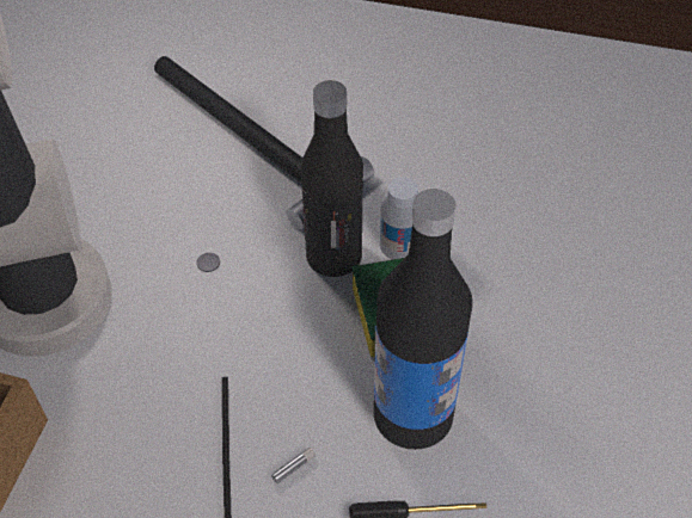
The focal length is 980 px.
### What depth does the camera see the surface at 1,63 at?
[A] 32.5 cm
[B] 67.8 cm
B

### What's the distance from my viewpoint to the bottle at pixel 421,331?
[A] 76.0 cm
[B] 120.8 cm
A

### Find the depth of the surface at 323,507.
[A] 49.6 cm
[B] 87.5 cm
B

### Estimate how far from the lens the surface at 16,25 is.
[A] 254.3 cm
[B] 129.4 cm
B

